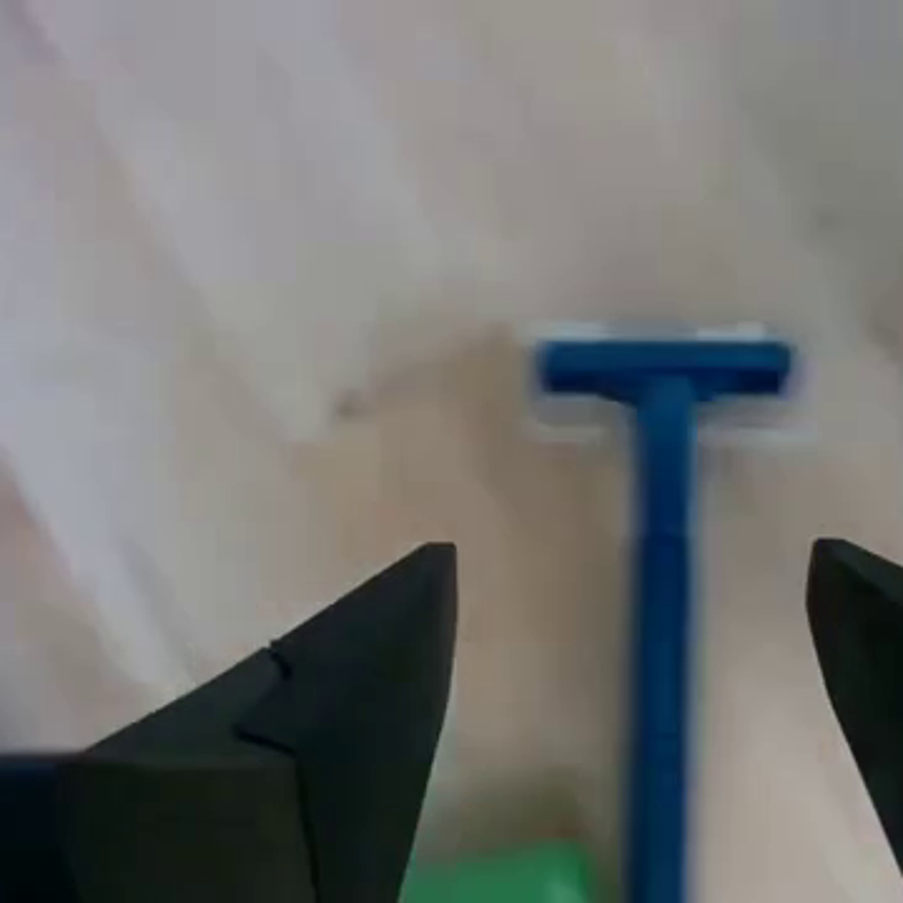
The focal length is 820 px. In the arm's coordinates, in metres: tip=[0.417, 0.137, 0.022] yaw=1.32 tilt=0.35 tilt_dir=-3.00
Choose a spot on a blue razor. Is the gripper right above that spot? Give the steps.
Blue razor: at (658, 502)
Where the gripper would land: (656, 558)
Error right in the image ≈ 0.001 m
Error up in the image ≈ 0.008 m
Image right, in the arm's axes = (cos(yaw), sin(yaw)) = (cos(1.32), sin(1.32)) = (0.248, 0.969)
Image up, in the arm's axes = (-sin(yaw), cos(yaw)) = (-0.969, 0.248)
Move = error right · image right + error up · image up = 0.001 · (0.248, 0.969) + 0.008 · (-0.969, 0.248) = (-0.008, 0.003) m
New position = tip + move = (0.417, 0.137) + (-0.008, 0.003) = (0.409, 0.140) m
Length of the move = √((-0.008)² + 0.003²) = 0.009 m
Lined up (within 0.02 m)? 0.009 < 0.02, so yes
